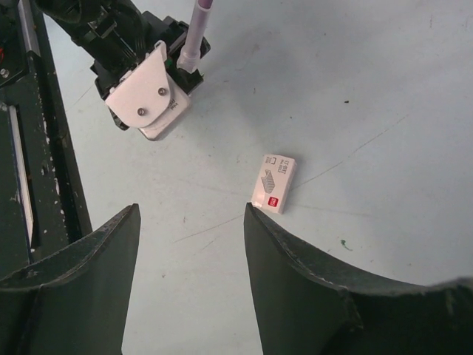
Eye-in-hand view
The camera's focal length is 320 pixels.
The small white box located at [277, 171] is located 0.180 m from the end effector's fingertips.
